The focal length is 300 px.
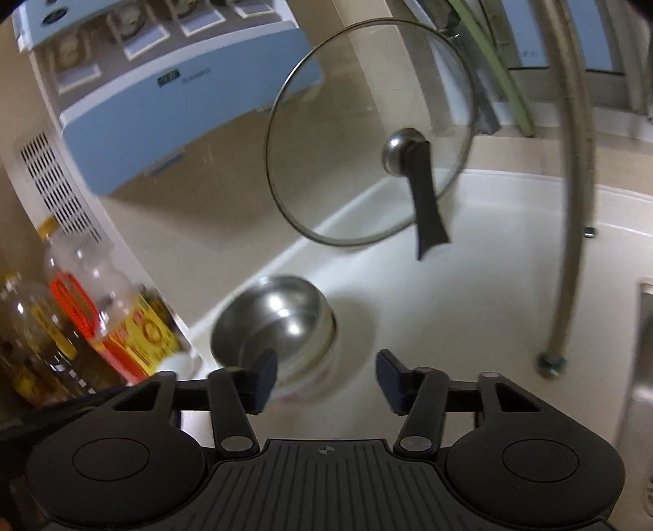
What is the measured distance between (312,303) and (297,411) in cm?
11.4

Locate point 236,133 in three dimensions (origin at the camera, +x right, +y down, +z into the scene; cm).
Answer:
(-11.5, -19.5, 35.2)

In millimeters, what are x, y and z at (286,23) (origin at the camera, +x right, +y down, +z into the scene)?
(-46, -318, 272)

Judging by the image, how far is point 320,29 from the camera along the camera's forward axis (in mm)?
376

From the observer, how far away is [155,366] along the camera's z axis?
381mm

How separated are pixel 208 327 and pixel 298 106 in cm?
34.1

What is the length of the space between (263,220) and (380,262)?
0.179 m

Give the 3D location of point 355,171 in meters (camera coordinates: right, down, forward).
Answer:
(0.052, -0.191, 0.497)

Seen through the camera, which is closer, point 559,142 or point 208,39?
point 208,39

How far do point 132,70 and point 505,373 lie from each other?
0.454 meters

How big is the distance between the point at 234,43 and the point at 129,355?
411 mm

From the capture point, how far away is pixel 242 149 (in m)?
0.364

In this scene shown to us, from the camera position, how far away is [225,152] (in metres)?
0.351

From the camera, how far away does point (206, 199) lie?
0.354 m

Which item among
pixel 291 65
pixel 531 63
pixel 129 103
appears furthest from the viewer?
pixel 531 63

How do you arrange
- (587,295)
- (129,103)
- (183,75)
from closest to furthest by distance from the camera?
(129,103)
(183,75)
(587,295)

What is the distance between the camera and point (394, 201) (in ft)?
1.745

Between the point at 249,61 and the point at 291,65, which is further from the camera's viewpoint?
the point at 291,65

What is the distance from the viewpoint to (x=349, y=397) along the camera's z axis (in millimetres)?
289

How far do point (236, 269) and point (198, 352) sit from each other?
124mm

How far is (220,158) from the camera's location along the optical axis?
35.0cm

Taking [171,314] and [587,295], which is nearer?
[587,295]

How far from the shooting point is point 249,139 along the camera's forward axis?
0.366 meters
